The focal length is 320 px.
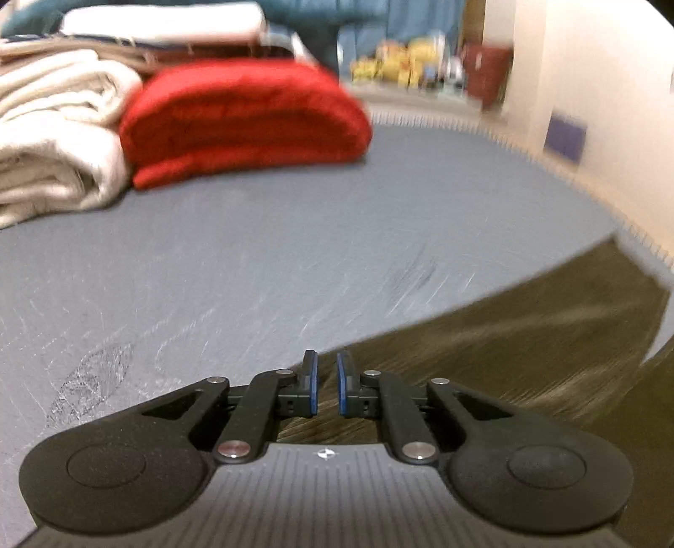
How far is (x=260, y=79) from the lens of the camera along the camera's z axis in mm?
547

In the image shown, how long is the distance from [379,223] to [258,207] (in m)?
0.23

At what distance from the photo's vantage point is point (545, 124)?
4.196 ft

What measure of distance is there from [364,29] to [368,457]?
2069mm

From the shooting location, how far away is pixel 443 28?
1.47m

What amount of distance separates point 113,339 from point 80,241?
1.051ft

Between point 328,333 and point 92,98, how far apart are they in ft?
2.36

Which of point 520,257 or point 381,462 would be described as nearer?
point 381,462

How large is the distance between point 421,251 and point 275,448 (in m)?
0.46

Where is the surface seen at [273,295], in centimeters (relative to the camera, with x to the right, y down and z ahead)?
(-7.1, 1.0, 40.3)

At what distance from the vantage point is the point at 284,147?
0.69 m

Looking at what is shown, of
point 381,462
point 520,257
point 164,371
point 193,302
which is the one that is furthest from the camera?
point 520,257

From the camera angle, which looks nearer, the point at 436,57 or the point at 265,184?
the point at 265,184

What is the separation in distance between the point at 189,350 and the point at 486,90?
1.67 metres

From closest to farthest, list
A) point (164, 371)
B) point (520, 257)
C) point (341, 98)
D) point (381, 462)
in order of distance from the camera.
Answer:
1. point (381, 462)
2. point (164, 371)
3. point (520, 257)
4. point (341, 98)

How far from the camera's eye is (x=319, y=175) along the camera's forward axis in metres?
0.71

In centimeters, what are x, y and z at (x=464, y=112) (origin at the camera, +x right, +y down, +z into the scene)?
(65.8, -85.6, 128.9)

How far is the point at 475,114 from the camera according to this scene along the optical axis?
130.8 cm

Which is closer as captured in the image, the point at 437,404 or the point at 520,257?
the point at 437,404

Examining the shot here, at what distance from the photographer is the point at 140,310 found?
0.37m

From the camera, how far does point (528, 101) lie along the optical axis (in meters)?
1.27

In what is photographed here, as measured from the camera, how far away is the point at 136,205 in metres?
0.60

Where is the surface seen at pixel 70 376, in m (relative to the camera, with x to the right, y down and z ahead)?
(-0.309, 0.106, 0.277)
